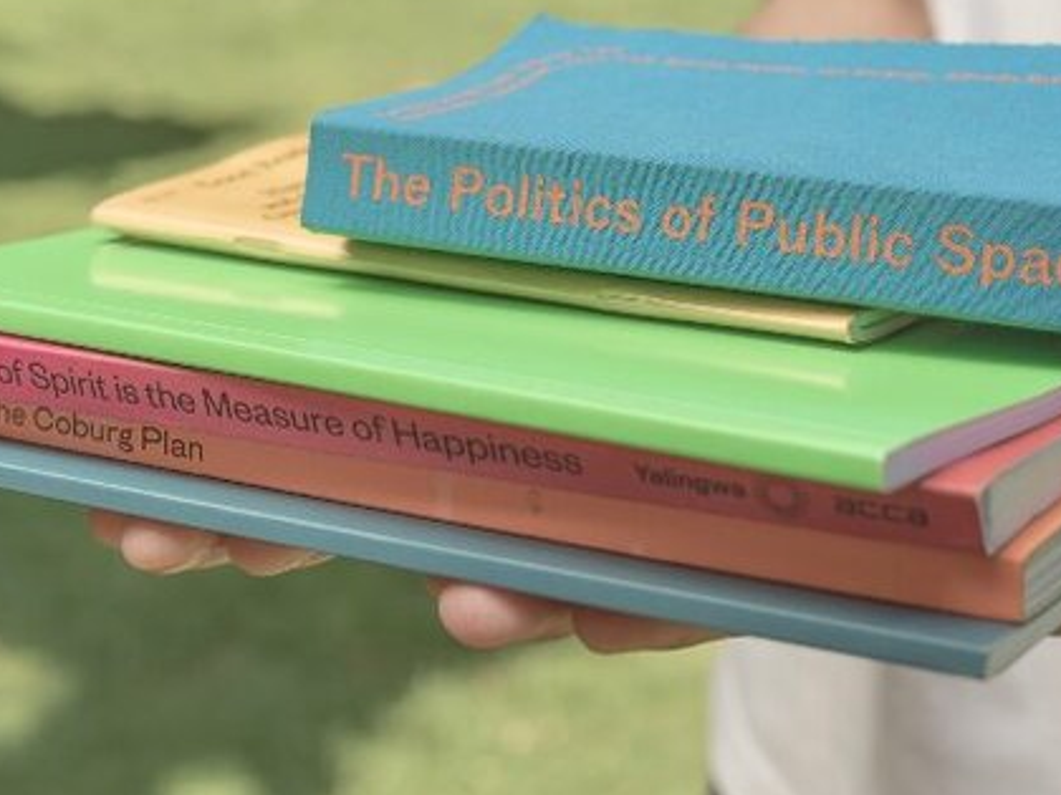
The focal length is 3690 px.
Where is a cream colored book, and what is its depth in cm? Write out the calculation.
Pixel: (276, 233)
Edge pixels: (102, 203), (905, 324)
Size in the image = sqrt((905 - 102)^2 + (324 - 203)^2) = 812 px
Real size ≈ 17.4 cm
Depth = focal length * real size / size in the image = 3690 * 17.4 / 812 = 79.1 cm
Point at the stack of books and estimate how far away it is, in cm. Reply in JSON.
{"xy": [653, 336], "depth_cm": 72.7}
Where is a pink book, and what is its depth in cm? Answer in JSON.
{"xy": [501, 450], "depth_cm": 70.8}
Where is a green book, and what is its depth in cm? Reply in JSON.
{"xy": [531, 352], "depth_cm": 71.5}
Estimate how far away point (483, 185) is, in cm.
74.2
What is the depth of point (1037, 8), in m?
0.98
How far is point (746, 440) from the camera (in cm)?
66.7
